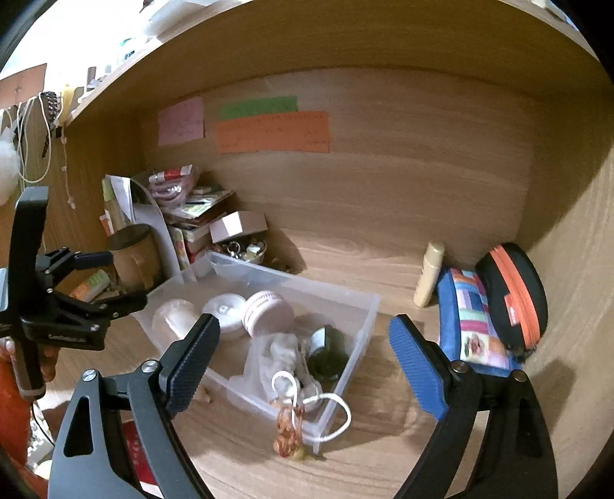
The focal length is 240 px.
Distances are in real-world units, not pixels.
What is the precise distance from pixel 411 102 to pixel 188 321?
0.39 m

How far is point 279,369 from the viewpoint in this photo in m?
0.17

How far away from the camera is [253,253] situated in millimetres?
370

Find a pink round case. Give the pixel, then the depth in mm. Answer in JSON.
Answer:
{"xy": [269, 311], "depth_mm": 253}

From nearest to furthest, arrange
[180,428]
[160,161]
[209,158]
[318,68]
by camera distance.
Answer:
[180,428] → [318,68] → [209,158] → [160,161]

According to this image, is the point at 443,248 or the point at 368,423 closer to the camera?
the point at 368,423

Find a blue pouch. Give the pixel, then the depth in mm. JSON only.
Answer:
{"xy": [472, 319], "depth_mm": 210}

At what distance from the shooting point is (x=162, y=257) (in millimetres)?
382

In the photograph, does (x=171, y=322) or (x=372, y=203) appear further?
(x=372, y=203)

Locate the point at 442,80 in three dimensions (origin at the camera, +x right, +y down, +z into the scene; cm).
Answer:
(18.1, -22.7, 20.6)

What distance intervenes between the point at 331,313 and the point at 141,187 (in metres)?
0.33

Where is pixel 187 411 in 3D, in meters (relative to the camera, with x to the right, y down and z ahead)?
(-0.124, 0.168, 0.191)

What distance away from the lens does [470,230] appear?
28.6 centimetres

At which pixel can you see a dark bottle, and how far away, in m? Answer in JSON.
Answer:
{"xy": [326, 353], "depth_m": 0.199}

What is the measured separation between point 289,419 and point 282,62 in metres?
0.37

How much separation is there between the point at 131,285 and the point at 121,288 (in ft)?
0.23

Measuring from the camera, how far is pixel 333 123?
11.65 inches

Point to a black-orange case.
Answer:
[514, 292]

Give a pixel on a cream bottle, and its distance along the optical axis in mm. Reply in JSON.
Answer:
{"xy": [430, 276], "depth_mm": 295}

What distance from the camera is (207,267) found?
1.123ft

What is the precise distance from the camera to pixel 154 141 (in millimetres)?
419

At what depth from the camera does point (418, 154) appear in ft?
0.89

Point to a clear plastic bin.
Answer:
[368, 307]
